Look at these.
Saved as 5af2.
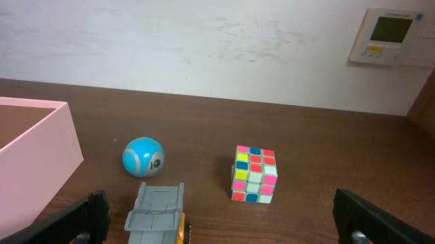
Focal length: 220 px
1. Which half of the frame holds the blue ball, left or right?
left
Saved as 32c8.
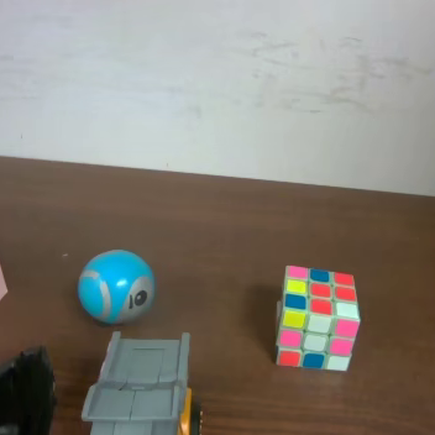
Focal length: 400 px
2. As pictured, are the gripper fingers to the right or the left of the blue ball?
right
